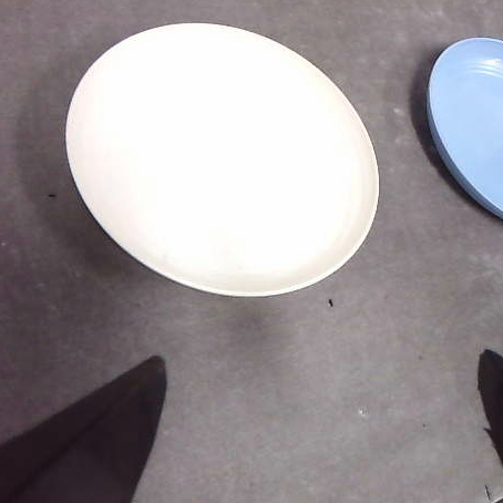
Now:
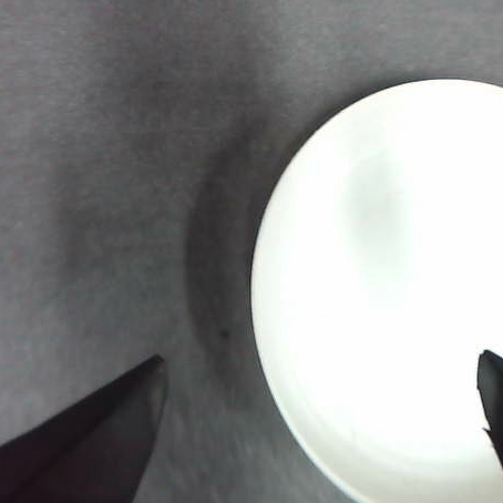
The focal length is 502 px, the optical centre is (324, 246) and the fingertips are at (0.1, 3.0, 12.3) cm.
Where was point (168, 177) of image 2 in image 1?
[0, 91]
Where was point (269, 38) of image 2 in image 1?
[77, 9]
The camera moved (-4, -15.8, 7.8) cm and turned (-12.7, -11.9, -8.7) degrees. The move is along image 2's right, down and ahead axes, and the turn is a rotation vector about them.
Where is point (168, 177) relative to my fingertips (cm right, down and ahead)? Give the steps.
Match in image 1: (0, 91)
Lens distortion: small
Corrected for the turn = (0, 91) rotated by (12.7, 11.9, 8.7) degrees = (141, -59)
Parallax in y = -59 - 177 = -236 px
Pixels from centre = -59 - 246 = -305 px
Depth = (focal length * move down - pixels from centre * move ahead) / parallax = (502 * (-15.8) - (-305) * 7.8) / (-236) = (-7931.6 - (-2379)) / (-236) = -5552.6 / (-236) = 23.5 cm
Right of the camera = (x - centre x) * depth / focal length = (168 - 324) * 23.5 / 502 = -7.3 cm
Down from the camera = (y - centre y) * depth / focal length = (177 - 246) * 23.5 / 502 = -3.2 cm
From the fingertips = (right, down, depth) - fingertips = (-7.3, -3.2, 23.5) - (0.1, 3.0, 12.3) = (-7.4, -6.2, 11.2) cm
Would closing now pinch that exact spot? no
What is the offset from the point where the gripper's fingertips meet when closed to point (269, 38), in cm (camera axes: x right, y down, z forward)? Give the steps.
Match in image 1: (77, 9)
Lens distortion: small
Corrected for the turn = (77, 9) rotated by (12.7, 11.9, 8.7) degrees = (219, -152)
Parallax in y = -152 - 38 = -190 px
Pixels from centre = -152 - 246 = -398 px
Depth = (focal length * move down - pixels from centre * move ahead) / parallax = (502 * (-15.8) - (-398) * 7.8) / (-190) = (-7931.6 - (-3104.4)) / (-190) = -4827.2 / (-190) = 25.4 cm
Right of the camera = (x - centre x) * depth / focal length = (269 - 324) * 25.4 / 502 = -2.8 cm
Down from the camera = (y - centre y) * depth / focal length = (38 - 246) * 25.4 / 502 = -10.5 cm
From the fingertips = (right, down, depth) - fingertips = (-2.8, -10.5, 25.4) - (0.1, 3.0, 12.3) = (-2.9, -13.5, 13.1) cm
Would closing now pinch that exact spot? no
